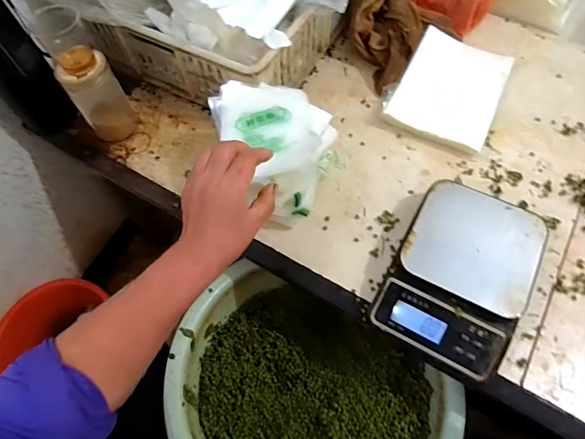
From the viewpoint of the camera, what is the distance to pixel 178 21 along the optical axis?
566 mm

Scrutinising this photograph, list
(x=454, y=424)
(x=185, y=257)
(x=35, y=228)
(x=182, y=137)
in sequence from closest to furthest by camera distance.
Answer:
1. (x=185, y=257)
2. (x=454, y=424)
3. (x=182, y=137)
4. (x=35, y=228)

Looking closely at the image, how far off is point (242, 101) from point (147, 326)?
1.014 ft

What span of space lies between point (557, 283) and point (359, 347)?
28.0cm

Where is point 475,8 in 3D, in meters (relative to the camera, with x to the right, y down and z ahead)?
(0.317, -0.365, 0.688)

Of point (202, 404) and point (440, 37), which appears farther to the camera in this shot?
point (440, 37)

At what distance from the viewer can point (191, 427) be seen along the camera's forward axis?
0.51 metres

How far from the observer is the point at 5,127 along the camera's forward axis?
64.4 cm

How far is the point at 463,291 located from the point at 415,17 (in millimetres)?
464

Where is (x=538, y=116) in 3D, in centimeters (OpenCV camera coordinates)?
(39.1, -16.4, 63.1)

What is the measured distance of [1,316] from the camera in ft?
2.68

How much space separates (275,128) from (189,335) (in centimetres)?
30.8

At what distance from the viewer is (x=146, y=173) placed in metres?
0.61

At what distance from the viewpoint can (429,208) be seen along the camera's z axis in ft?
1.64

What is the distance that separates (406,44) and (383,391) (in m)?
0.52

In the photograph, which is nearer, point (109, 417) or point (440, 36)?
point (109, 417)

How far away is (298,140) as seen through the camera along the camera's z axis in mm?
489

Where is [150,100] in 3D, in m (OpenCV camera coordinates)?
(-0.245, -0.205, 0.683)

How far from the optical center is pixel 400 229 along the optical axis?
1.787ft

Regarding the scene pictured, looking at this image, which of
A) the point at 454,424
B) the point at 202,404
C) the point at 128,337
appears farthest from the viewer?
the point at 202,404

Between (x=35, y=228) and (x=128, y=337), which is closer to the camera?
(x=128, y=337)

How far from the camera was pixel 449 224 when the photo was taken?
0.49m

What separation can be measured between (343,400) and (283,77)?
0.49 meters
